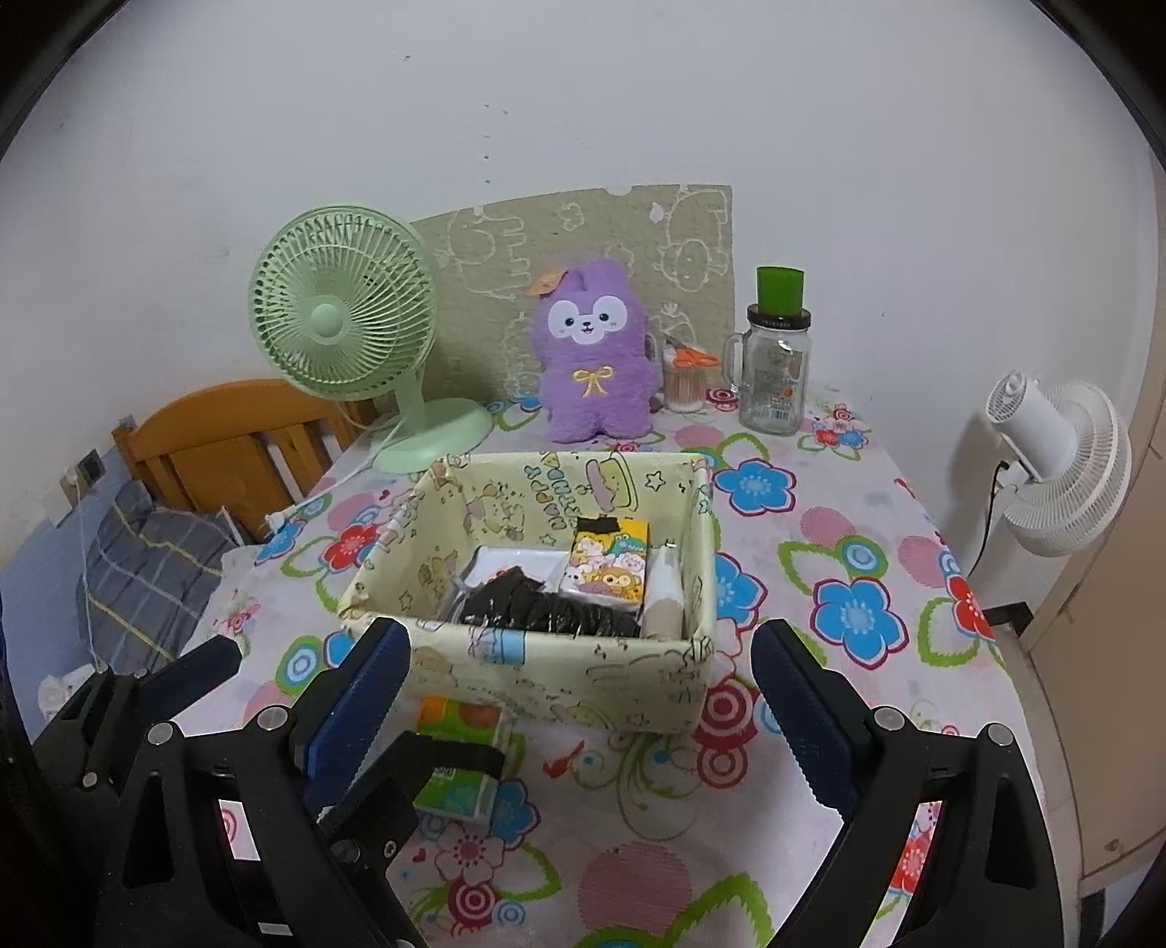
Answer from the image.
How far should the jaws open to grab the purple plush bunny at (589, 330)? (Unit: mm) 119 mm
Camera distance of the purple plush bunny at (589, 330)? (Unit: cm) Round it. The purple plush bunny at (589, 330) sits about 47 cm away.
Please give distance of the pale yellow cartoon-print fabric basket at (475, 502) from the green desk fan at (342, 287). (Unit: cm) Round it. Estimated: 24 cm.
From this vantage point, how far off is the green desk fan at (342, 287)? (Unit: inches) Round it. Maybe 13 in.
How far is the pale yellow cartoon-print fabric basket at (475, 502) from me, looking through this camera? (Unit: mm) Looks like 341 mm.
